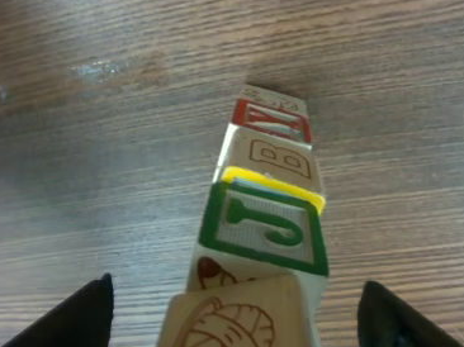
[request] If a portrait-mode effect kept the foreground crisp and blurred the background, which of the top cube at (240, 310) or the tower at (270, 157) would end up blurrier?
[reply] The tower
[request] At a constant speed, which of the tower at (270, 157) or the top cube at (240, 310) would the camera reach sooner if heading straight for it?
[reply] The top cube
